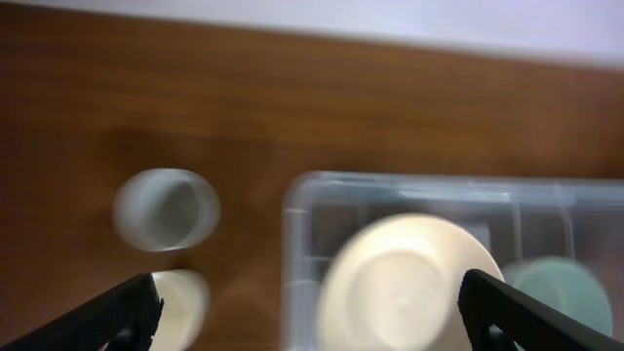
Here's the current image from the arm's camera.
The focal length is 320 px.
depth reading for the spot at pixel column 206, row 68	40.2 cm.
the spot at pixel column 478, row 128 depth	42.5 cm.
Distance (the spot at pixel column 313, row 74, the spot at pixel column 588, row 72)	39.9 cm.
closer to viewer the spot at pixel column 588, row 72 vs the spot at pixel column 176, row 267	The spot at pixel column 176, row 267.
the spot at pixel column 313, row 74 camera distance	41.3 cm.
viewer distance to the spot at pixel column 544, row 307	7.0 cm.
the spot at pixel column 388, row 229 distance to camera	32.7 cm.
